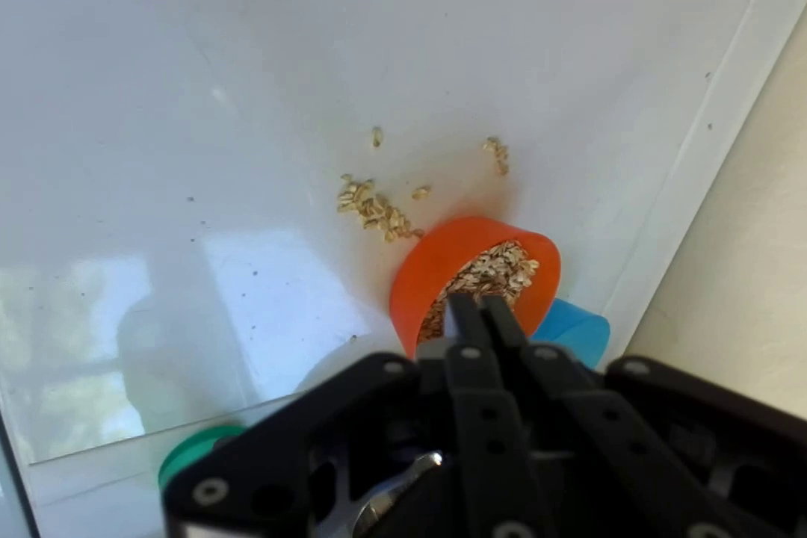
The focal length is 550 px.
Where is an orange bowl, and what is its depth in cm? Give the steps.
Pixel: (418, 276)
Endpoints: (389, 294), (560, 264)
Apparent size = sqrt((560 - 389)^2 + (294 - 264)^2) = 174 px
True size ≈ 11.4 cm
Depth = focal length * true size / apparent size = 550 * 11.4 / 174 = 36.0 cm
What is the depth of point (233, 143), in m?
0.245
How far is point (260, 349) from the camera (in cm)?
32.2
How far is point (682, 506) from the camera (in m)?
0.073
